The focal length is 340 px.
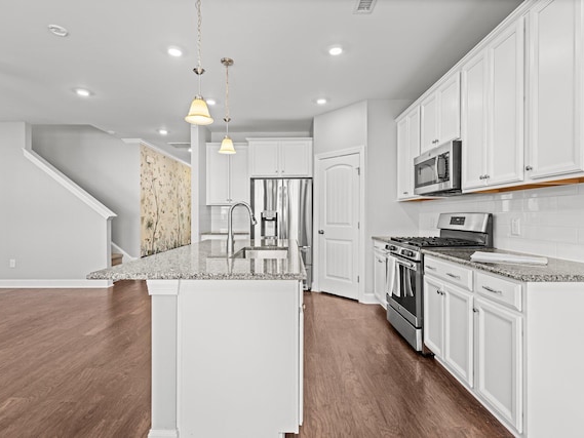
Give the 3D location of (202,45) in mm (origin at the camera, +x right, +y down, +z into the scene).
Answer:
(-768, -1487, 2942)

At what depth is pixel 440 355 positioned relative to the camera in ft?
8.21

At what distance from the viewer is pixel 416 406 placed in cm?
208

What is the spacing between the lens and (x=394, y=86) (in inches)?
155

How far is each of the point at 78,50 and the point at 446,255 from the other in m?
3.49

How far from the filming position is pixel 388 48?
3039mm

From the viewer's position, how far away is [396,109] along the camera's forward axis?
443 centimetres

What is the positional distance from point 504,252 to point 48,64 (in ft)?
14.3

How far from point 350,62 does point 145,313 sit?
3.51 metres

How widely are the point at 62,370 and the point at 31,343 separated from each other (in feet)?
2.75

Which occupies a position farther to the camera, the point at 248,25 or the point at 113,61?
the point at 113,61

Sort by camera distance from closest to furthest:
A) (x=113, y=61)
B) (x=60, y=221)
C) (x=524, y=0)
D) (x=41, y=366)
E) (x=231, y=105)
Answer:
(x=524, y=0) < (x=41, y=366) < (x=113, y=61) < (x=231, y=105) < (x=60, y=221)

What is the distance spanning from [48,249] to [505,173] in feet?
20.1

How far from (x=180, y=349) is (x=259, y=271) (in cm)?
56

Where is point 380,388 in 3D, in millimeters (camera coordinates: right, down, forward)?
(581, 1119, 2289)

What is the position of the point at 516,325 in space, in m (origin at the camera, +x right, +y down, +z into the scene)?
(1.08, 0.51, 1.68)

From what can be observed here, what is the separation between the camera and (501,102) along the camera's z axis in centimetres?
223

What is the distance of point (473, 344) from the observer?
206 centimetres

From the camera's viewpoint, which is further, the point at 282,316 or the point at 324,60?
the point at 324,60

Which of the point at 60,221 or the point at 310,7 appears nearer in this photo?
the point at 310,7

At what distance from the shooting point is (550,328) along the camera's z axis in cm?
163

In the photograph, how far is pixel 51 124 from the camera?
18.3 feet

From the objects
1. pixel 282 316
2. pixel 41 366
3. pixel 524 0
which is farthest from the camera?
pixel 41 366
